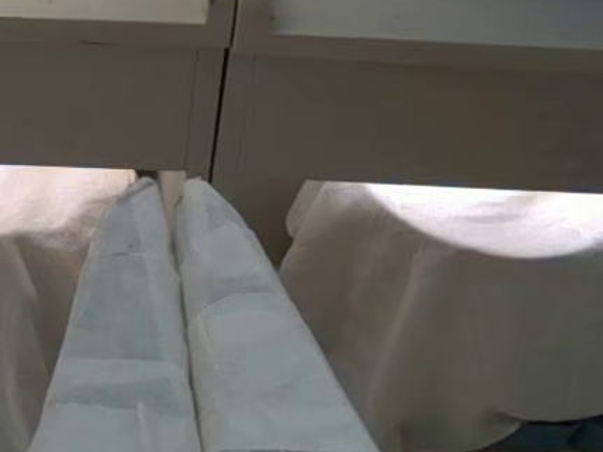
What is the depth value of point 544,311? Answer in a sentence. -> I'd say 84 cm.
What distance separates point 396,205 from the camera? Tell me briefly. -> 82 cm.
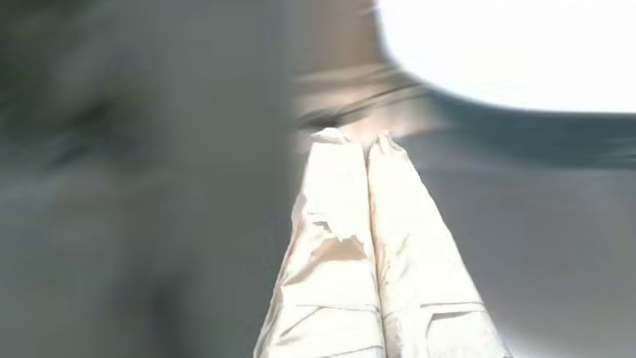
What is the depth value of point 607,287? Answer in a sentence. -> I'd say 54 cm.
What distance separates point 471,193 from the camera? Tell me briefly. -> 64 cm.
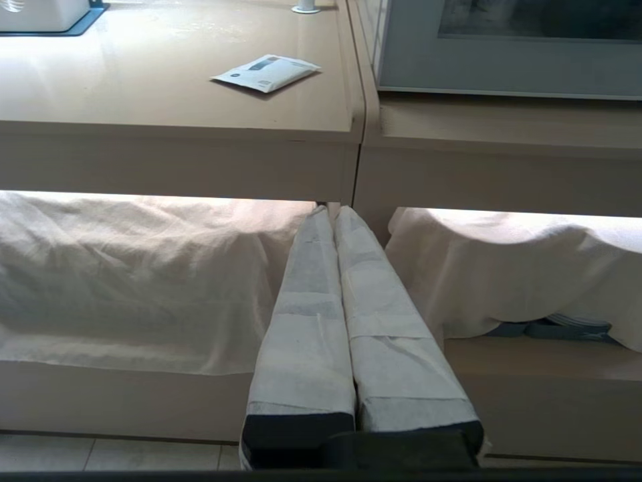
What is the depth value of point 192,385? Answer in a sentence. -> I'd say 87 cm.
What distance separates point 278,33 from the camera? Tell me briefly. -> 75 cm.
